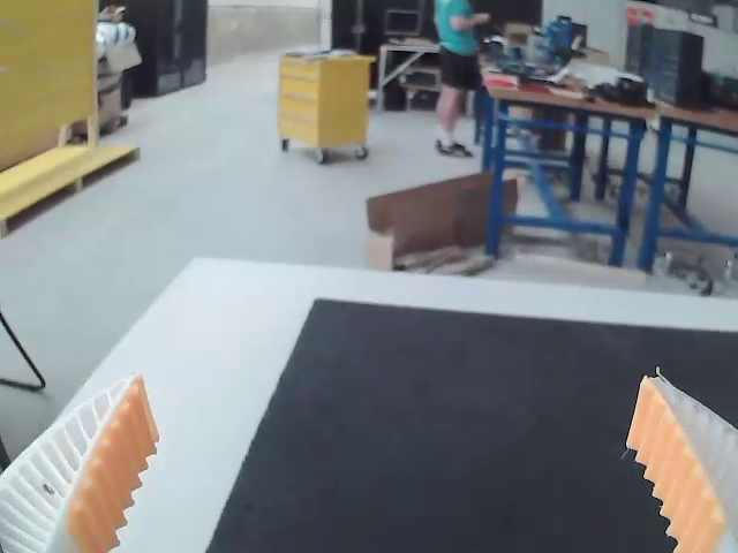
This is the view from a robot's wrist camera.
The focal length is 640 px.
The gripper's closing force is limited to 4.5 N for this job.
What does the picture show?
A robot gripper's view over a table in a workshop, with cluttered workbenches, a cart and a person in the background.

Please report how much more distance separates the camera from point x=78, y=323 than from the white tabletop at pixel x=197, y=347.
Approximately 1.30 meters.

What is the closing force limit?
The closing force limit is 4.5 N.

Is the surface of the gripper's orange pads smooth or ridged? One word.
Ridged

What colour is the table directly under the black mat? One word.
White

